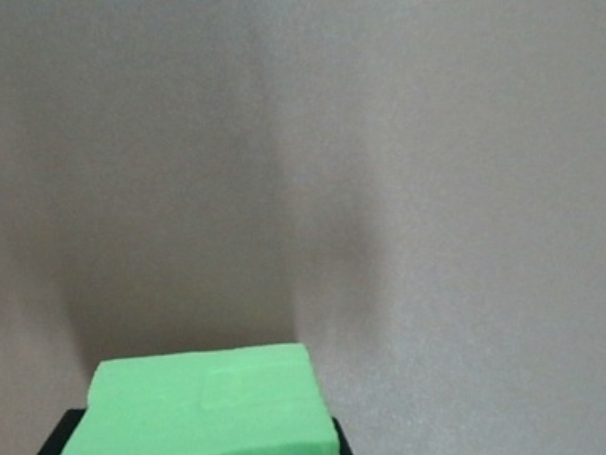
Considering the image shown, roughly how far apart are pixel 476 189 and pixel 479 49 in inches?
1.60

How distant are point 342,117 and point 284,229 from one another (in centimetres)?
3.7

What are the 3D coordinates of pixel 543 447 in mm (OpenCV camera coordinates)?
(74, 69, 196)

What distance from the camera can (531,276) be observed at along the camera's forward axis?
0.190 metres

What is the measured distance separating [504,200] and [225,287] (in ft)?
0.286

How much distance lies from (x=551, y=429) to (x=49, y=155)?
0.176 meters

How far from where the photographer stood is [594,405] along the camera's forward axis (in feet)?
0.641

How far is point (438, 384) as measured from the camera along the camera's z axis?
0.632 ft

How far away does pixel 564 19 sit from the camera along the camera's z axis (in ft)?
0.600

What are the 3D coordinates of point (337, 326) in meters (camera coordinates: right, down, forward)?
(0.010, 0.030, 0.189)

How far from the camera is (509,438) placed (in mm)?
195

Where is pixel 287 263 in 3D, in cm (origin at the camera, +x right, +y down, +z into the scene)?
(-0.5, 1.1, 18.7)

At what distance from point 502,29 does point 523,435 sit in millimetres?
123

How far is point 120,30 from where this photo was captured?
0.581ft

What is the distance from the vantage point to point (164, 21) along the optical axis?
0.177 m

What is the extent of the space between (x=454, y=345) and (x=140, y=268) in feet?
0.325

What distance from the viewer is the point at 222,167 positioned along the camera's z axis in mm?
183

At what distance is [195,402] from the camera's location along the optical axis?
0.139 m
